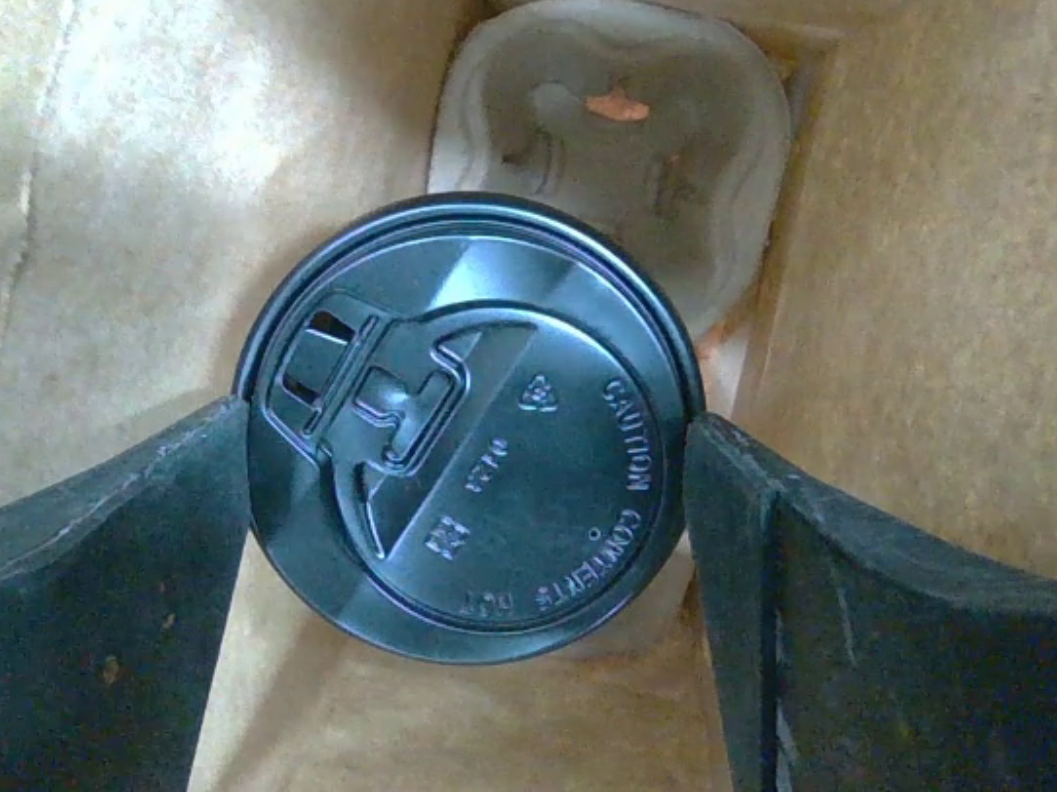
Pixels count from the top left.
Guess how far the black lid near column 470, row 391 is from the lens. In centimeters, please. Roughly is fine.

14 centimeters

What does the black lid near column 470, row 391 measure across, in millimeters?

76 millimeters

